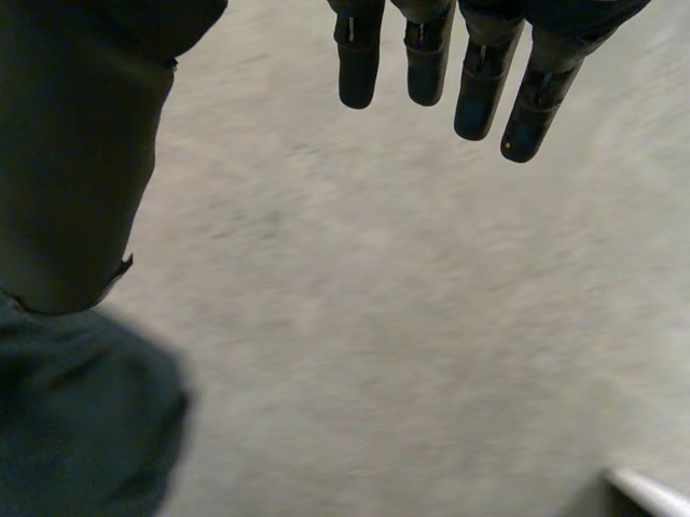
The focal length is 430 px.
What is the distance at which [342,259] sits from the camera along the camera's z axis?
68.3 cm

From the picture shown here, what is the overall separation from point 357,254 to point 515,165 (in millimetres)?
322

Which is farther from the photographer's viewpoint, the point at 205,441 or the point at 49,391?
the point at 205,441

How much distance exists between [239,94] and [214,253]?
23.1 cm

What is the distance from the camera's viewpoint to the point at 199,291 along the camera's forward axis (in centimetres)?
63.4

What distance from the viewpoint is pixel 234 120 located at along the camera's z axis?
600mm

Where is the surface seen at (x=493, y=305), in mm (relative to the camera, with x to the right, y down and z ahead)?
(278, 92, 777)

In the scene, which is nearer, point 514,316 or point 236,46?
point 236,46

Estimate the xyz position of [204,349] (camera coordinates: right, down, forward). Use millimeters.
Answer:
(-211, 146, 653)

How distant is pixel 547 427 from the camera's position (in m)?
0.874

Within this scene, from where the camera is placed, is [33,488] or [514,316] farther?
[514,316]

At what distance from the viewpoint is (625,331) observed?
879 mm

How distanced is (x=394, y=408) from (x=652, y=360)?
1.987 feet

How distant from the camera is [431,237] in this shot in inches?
28.24

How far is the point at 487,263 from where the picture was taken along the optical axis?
75.6 cm

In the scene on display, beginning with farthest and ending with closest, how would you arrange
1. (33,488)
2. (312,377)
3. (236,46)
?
(312,377), (236,46), (33,488)

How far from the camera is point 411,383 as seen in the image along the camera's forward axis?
2.506ft

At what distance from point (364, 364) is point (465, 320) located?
19.9 centimetres

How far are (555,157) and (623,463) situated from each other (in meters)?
0.732

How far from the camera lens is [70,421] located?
17.7cm

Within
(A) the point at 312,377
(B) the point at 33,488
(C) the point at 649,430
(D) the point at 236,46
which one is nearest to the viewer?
(B) the point at 33,488

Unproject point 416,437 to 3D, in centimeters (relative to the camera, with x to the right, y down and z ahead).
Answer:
(14.1, 34.3, 79.2)

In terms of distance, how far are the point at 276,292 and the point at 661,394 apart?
0.906m
